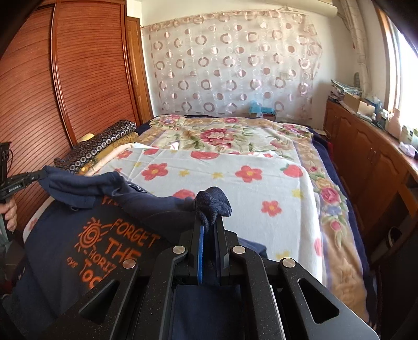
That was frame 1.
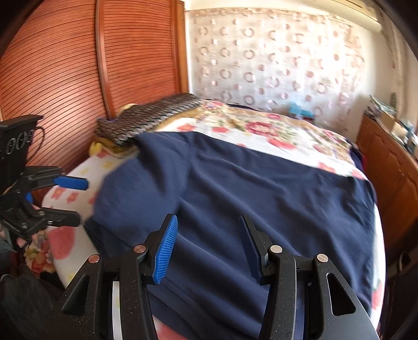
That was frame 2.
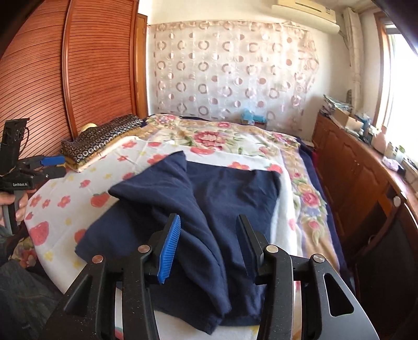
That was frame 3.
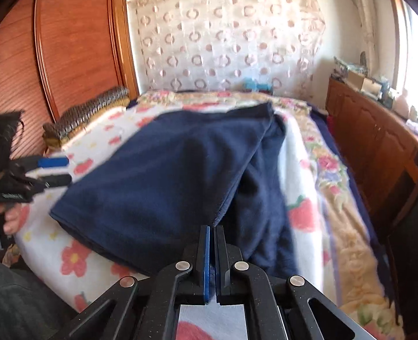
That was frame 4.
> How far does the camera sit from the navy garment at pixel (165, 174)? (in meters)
Approximately 0.179 m
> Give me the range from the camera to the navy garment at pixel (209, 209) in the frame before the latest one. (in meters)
Approximately 0.249 m
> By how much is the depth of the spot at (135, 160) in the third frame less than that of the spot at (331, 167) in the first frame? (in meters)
0.442 m
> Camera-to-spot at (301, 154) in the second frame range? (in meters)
Approximately 0.297 m
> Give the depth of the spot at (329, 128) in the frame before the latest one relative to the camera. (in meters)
Approximately 1.393 m
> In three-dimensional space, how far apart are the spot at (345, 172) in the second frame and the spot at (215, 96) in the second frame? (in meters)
Approximately 2.160 m
